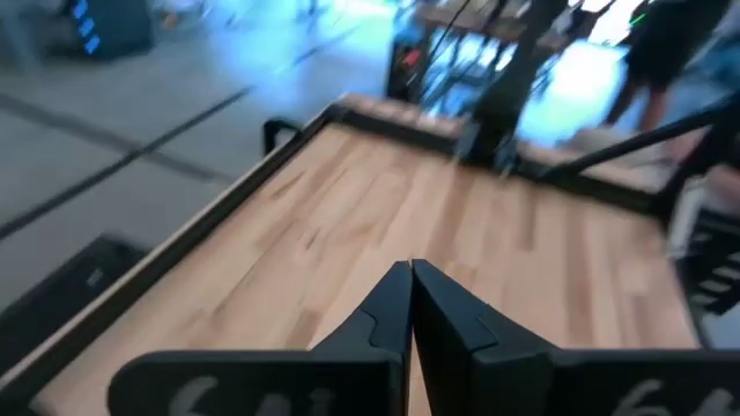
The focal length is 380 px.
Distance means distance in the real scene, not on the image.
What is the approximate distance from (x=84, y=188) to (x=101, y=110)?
84.0cm

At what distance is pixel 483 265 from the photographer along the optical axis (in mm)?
595

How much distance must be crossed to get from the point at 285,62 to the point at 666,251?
3235 millimetres

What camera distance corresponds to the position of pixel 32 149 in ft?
6.522

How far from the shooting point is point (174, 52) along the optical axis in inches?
124.76

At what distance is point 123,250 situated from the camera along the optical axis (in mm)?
864

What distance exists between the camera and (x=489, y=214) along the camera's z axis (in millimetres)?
695

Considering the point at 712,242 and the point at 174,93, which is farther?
the point at 174,93

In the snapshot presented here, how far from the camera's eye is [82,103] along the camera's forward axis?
7.872ft

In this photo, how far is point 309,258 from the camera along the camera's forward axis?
1.850 ft

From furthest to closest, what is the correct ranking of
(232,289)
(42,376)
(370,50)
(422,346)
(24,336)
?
1. (370,50)
2. (24,336)
3. (232,289)
4. (42,376)
5. (422,346)

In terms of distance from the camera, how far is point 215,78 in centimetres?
289.9

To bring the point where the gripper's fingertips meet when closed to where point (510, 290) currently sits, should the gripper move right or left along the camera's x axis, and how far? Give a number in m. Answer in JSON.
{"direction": "right", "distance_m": 0.196}

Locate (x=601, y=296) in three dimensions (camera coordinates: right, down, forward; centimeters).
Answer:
(35.1, 13.0, 57.1)

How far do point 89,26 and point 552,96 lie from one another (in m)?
3.610

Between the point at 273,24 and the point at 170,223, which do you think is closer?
the point at 170,223

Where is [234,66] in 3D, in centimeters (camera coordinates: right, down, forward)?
(-115.7, -120.7, 308.9)

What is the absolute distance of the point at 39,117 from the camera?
223.0cm

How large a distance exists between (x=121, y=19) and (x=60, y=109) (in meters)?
0.979

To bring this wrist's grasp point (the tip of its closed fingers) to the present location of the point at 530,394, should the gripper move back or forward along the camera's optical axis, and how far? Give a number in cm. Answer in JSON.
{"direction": "back", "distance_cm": 6.9}

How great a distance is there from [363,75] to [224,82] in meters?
1.140

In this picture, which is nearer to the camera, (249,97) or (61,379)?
(61,379)

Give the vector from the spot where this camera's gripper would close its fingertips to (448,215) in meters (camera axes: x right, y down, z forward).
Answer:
(0.125, -0.012, 0.569)

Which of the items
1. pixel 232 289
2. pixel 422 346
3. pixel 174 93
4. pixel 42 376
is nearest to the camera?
pixel 422 346

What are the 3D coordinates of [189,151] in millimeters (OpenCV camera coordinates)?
(-1053, -342, 2127)

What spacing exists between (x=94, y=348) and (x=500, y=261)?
1.835ft

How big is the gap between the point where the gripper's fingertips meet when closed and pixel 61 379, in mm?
475
